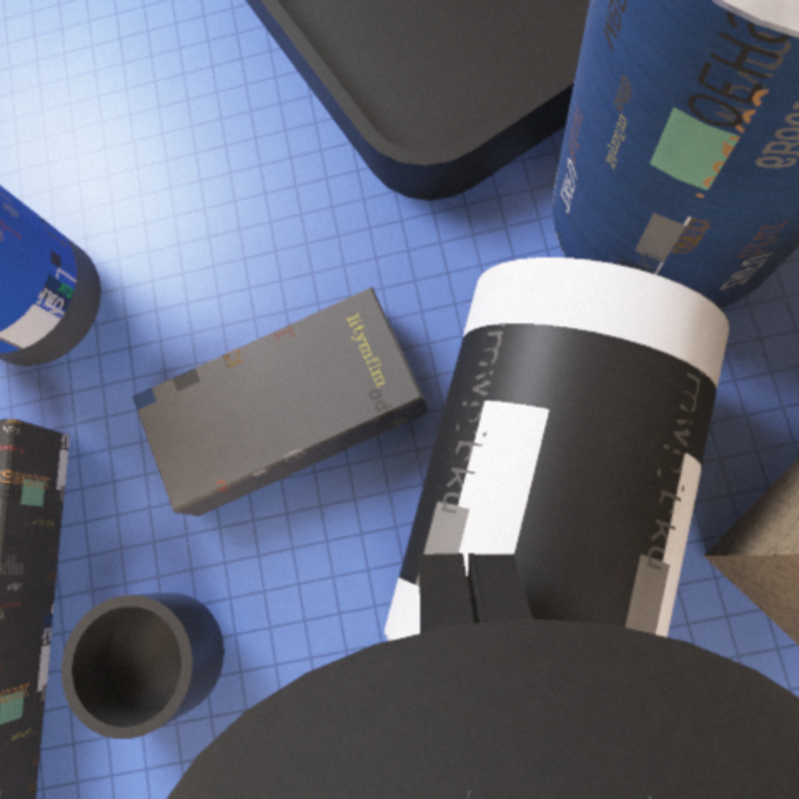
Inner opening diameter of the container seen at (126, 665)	2.8 centimeters
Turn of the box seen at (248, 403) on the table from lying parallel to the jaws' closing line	23°
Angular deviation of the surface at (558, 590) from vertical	86°
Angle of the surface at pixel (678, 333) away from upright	59°
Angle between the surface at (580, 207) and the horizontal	90°
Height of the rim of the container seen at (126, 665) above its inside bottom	1.8 centimeters
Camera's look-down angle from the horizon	76°
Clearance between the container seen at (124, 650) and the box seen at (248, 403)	2.2 centimeters
